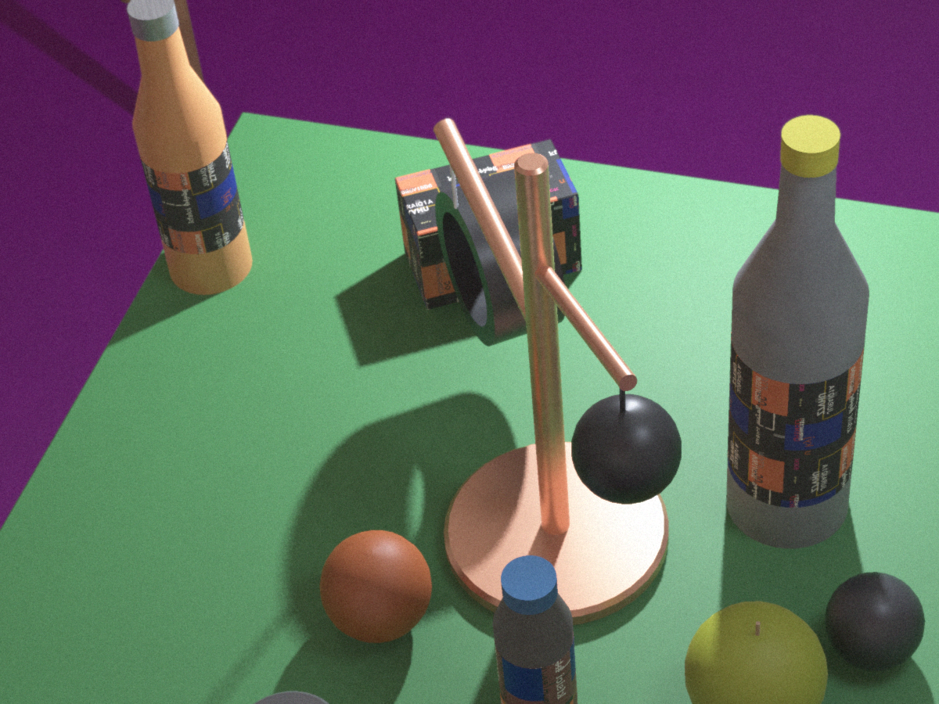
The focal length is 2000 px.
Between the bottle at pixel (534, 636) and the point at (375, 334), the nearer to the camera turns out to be the bottle at pixel (534, 636).
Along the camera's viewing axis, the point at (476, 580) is 1.22 meters out.
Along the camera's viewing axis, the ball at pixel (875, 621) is 1.13 meters out.
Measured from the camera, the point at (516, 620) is 1.08 meters away.
